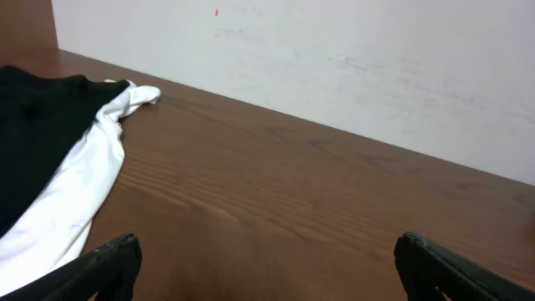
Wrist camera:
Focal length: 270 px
**What sign is the black garment at (48,107)'s horizontal offset from centre if leftward counts as positive, negative or positive?**
Positive.

**After flipping this image so left swaps with right, is the white garment at (43,242) on the right or left?**
Right.

